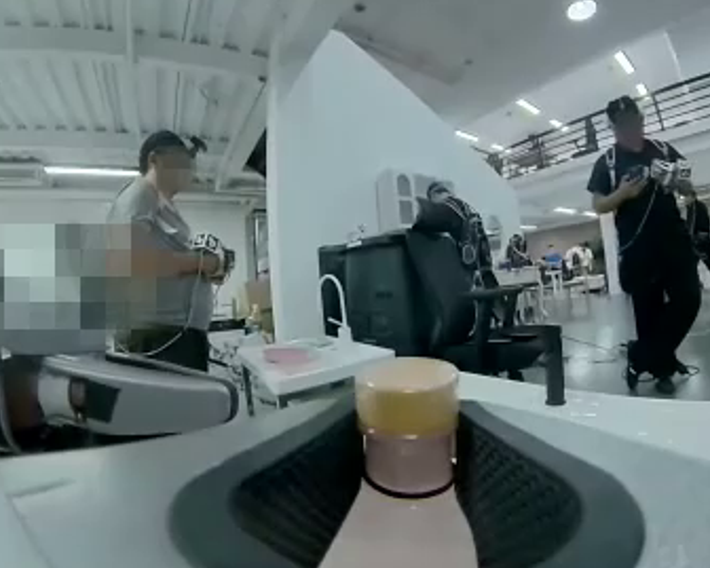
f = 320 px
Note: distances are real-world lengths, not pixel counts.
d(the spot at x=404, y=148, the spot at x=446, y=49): 3.87 meters.
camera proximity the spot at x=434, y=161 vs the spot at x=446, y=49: The spot at x=434, y=161.
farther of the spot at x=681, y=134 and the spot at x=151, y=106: The spot at x=681, y=134.
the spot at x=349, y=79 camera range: 3.04 meters.
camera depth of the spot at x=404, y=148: 3.32 meters.
